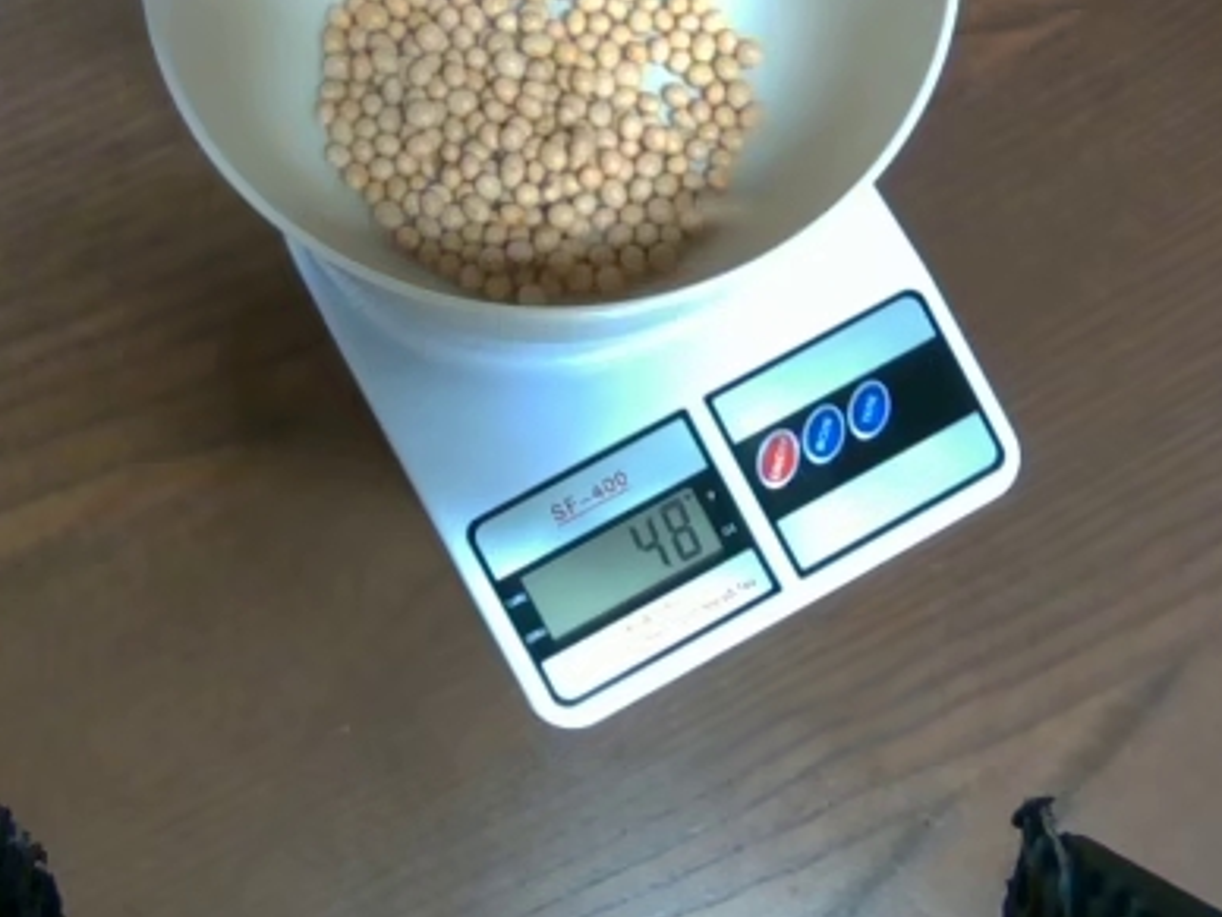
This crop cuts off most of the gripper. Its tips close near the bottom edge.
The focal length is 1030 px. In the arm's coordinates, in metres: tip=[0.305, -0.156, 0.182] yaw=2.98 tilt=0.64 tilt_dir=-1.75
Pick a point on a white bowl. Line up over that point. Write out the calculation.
White bowl: at (845, 17)
Going straight down, the gripper lands at: (525, 778)
Gap right in the picture ≈ 0.073 m
Gap up in the picture ≈ 0.176 m
Picture right, in the arm's axes = (cos(yaw), sin(yaw)) = (cos(2.98), sin(2.98)) = (-0.987, 0.161)
Picture up, in the arm's axes = (-sin(yaw), cos(yaw)) = (-0.161, -0.987)
Move = gap right × picture right + gap up × picture up = 0.073 × (-0.987, 0.161) + 0.176 × (-0.161, -0.987) = (-0.100, -0.162) m
Target = tip + move = (0.305, -0.156) + (-0.100, -0.162) = (0.205, -0.318) m
Length of the move = √((-0.100)² + (-0.162)²) = 0.190 m
Lined up to begin with (within 0.02 m)? 0.190 ≥ 0.02, so no
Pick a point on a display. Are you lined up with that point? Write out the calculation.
Display: at (599, 575)
Going straight down, the gripper lands at: (525, 778)
Gap right in the picture ≈ 0.020 m
Gap up in the picture ≈ 0.054 m
Picture right, in the arm's axes = (cos(yaw), sin(yaw)) = (cos(2.98), sin(2.98)) = (-0.987, 0.161)
Picture up, in the arm's axes = (-sin(yaw), cos(yaw)) = (-0.161, -0.987)
Move = gap right × picture right + gap up × picture up = 0.020 × (-0.987, 0.161) + 0.054 × (-0.161, -0.987) = (-0.028, -0.050) m
Target = tip + move = (0.305, -0.156) + (-0.028, -0.050) = (0.277, -0.206) m
Length of the move = √((-0.028)² + (-0.050)²) = 0.057 m
Lined up (within 0.02 m)? 0.057 ≥ 0.02, so no
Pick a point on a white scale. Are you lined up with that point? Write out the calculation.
White scale: at (675, 477)
Going straight down, the gripper lands at: (525, 778)
Gap right in the picture ≈ 0.040 m
Gap up in the picture ≈ 0.079 m
Picture right, in the arm's axes = (cos(yaw), sin(yaw)) = (cos(2.98), sin(2.98)) = (-0.987, 0.161)
Picture up, in the arm's axes = (-sin(yaw), cos(yaw)) = (-0.161, -0.987)
Move = gap right × picture right + gap up × picture up = 0.040 × (-0.987, 0.161) + 0.079 × (-0.161, -0.987) = (-0.052, -0.072) m
Target = tip + move = (0.305, -0.156) + (-0.052, -0.072) = (0.253, -0.228) m
Length of the move = √((-0.052)² + (-0.072)²) = 0.089 m
Lined up (within 0.02 m)? 0.089 ≥ 0.02, so no
